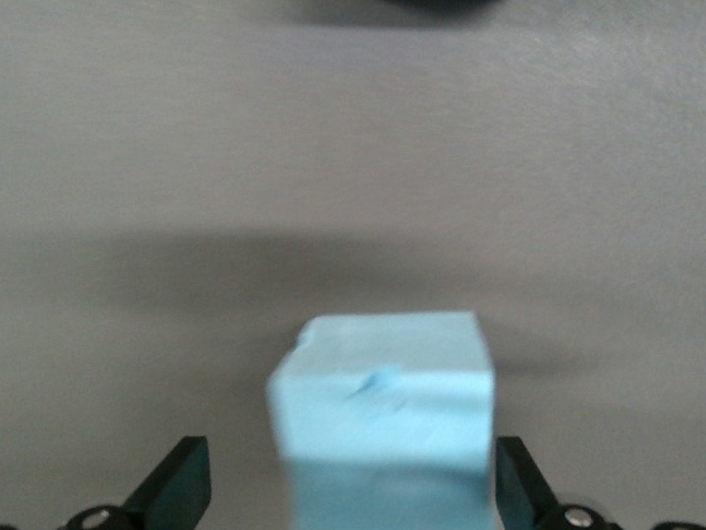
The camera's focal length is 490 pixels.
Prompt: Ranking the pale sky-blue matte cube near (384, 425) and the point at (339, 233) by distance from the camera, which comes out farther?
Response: The point at (339, 233).

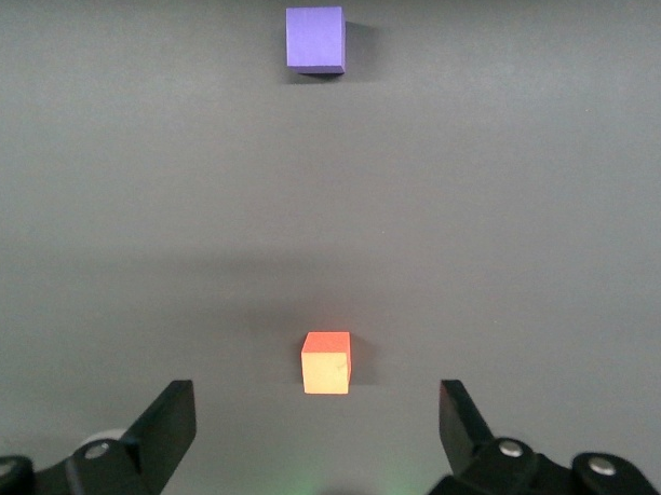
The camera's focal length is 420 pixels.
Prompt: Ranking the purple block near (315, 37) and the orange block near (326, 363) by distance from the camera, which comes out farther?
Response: The orange block.

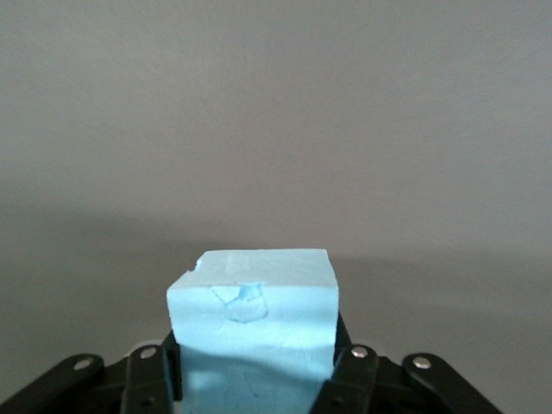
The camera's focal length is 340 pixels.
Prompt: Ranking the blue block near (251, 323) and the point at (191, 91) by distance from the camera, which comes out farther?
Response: The point at (191, 91).

